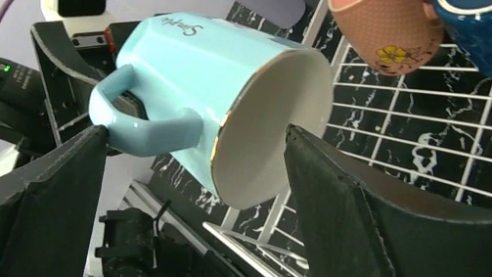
Q1. Pick the one closer to the gripper's fingertips: the light blue cup at pixel (222, 86) or the terracotta cup at pixel (394, 29)?
A1. light blue cup

Q2. Across the image, toward the light blue cup at pixel (222, 86), which way does the dark blue cup at pixel (470, 5) need to go? Left or right?
A2. left

Q3. To place the light blue cup at pixel (222, 86) at the dark blue cup at pixel (470, 5), would a person move it down or up in the picture?
A3. up

Q4. In terms of distance from the camera, is the light blue cup at pixel (222, 86) closer or farther than the dark blue cup at pixel (470, 5)?
A4. closer

